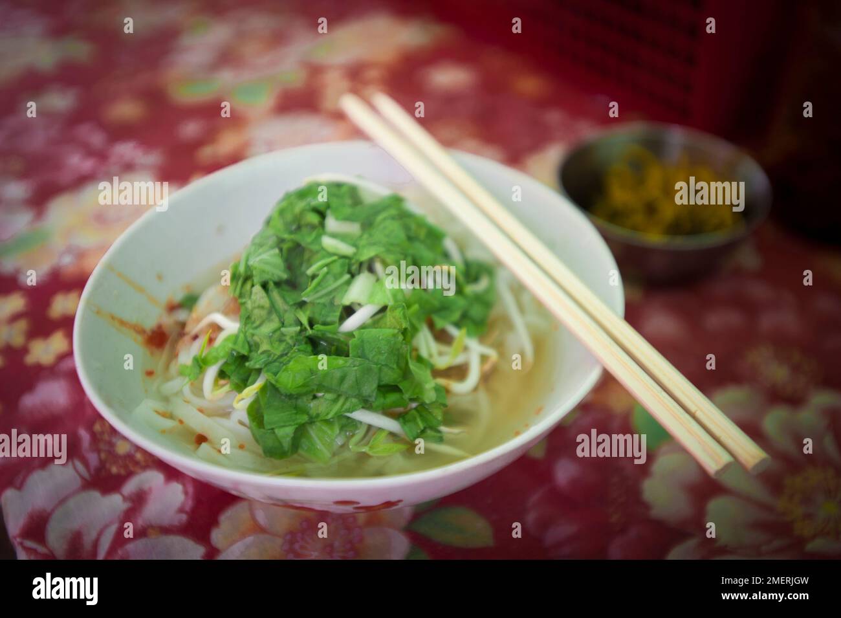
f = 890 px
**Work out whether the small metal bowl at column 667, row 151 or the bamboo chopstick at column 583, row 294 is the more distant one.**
The small metal bowl.

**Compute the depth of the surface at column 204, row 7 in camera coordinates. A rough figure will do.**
~54 centimetres.

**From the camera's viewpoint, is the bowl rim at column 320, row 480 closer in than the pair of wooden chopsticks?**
Yes.

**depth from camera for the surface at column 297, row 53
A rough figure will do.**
~51 centimetres.

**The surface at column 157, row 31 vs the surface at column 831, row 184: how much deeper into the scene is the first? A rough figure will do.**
~9 centimetres.

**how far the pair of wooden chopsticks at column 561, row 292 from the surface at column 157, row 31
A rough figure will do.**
~33 centimetres.

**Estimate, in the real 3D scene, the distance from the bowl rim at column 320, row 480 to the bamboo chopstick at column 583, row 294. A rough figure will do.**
~11 centimetres.

